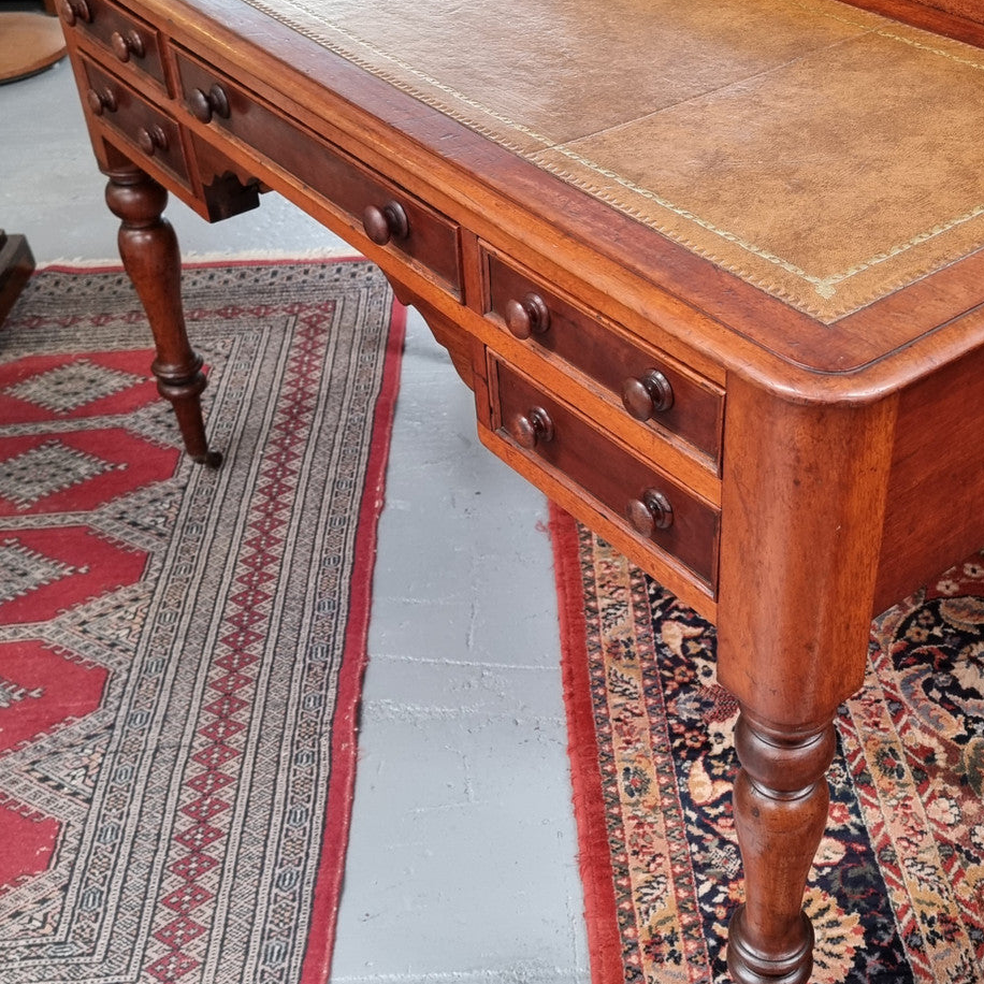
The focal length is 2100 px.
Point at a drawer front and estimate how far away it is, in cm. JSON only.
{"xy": [326, 175], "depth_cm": 228.2}
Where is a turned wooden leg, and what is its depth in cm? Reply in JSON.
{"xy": [773, 873], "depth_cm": 209.8}
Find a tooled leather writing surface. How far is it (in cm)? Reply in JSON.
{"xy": [655, 73], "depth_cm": 216.0}
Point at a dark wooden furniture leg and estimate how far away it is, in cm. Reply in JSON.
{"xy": [789, 661], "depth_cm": 190.0}
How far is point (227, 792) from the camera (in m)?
2.64
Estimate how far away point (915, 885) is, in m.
2.49
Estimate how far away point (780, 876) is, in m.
2.10
